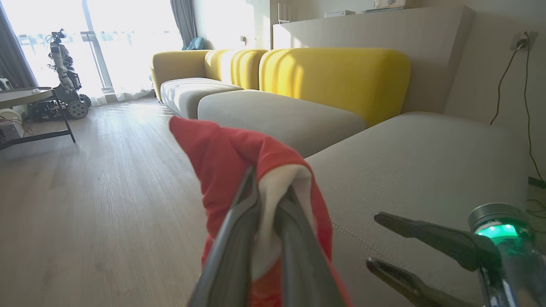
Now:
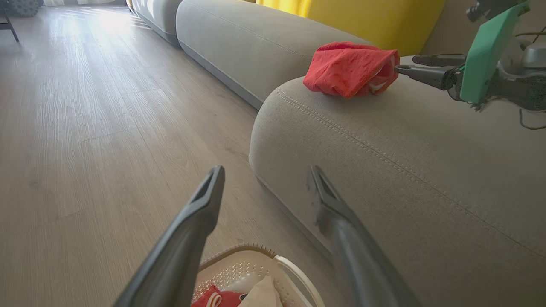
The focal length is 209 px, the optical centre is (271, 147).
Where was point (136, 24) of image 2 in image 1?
[165, 114]
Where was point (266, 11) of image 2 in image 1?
[266, 101]
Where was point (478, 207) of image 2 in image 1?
[411, 262]
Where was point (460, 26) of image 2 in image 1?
[428, 85]
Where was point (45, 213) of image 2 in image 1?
[109, 291]
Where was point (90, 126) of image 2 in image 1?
[137, 213]
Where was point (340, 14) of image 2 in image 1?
[325, 92]
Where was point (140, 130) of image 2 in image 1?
[175, 211]
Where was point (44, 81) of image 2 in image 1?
[98, 176]
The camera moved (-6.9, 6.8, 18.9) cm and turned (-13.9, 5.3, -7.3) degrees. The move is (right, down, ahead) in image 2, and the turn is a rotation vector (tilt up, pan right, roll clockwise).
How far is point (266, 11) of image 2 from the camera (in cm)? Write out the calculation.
In image 1: (266, 101)
Lens distortion: small
With the camera's turn undone = (266, 101) rotated by (13.9, -5.3, 7.3) degrees = (255, 42)
Disparity in y = 42 - 11 = 31 px
Pixels from centre = 42 - 147 = -105 px
Depth = (focal length * move down - pixels from centre * move ahead) / disparity = (209 * 6.8 - (-105) * 18.9) / 31 = (1421.2 - (-1984.5)) / 31 = 3405.7 / 31 = 109.9 cm
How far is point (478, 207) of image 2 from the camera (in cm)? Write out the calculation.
In image 1: (411, 262)
Lens distortion: too large to triangulate
Estimated depth ≈ 25.9 cm
